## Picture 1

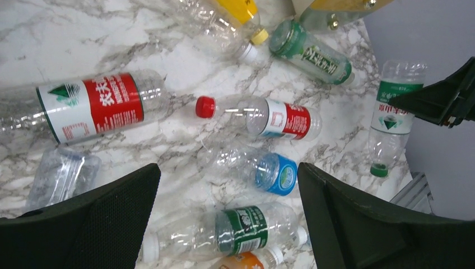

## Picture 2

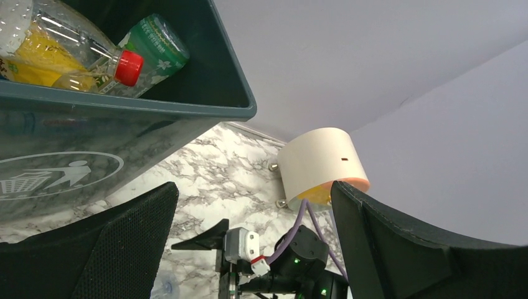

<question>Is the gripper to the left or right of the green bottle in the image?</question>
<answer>right</answer>
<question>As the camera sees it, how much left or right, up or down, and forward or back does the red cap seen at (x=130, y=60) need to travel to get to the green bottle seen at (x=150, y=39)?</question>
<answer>right by 0.8 cm / up by 3.1 cm / forward by 2.7 cm</answer>
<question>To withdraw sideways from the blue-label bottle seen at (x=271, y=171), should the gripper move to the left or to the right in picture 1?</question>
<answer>left</answer>
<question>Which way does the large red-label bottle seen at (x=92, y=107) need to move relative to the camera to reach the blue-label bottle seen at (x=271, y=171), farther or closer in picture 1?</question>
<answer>farther</answer>
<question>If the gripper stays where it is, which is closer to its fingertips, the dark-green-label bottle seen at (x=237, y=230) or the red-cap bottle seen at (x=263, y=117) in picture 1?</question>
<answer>the dark-green-label bottle</answer>
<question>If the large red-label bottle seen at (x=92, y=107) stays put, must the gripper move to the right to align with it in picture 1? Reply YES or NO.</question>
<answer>NO</answer>
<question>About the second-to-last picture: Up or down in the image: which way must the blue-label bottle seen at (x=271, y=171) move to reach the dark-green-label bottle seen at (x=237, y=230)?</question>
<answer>down</answer>
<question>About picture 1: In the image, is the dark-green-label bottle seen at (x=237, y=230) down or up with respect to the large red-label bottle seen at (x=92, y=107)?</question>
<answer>down</answer>
